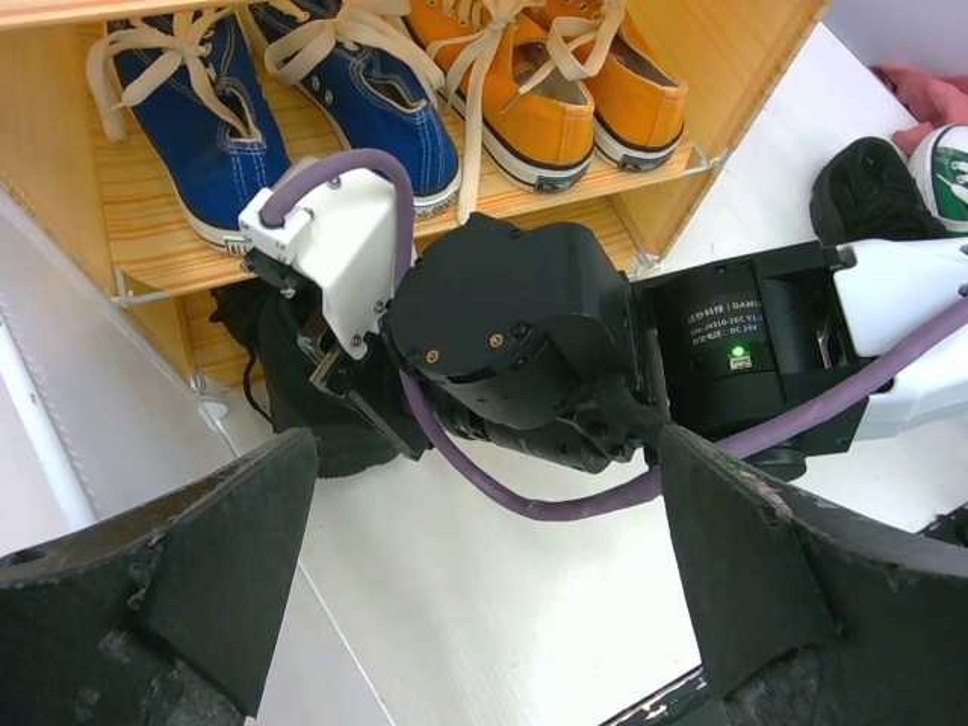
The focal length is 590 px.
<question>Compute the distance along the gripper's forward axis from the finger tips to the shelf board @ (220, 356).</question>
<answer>Along the tool axis, the shelf board @ (220, 356) sits beyond the tool tip by 0.223 meters.</answer>
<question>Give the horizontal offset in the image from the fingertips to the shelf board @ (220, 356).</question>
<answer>Laterally, the shelf board @ (220, 356) lies away from the gripper tips by 0.213 meters to the left.</answer>
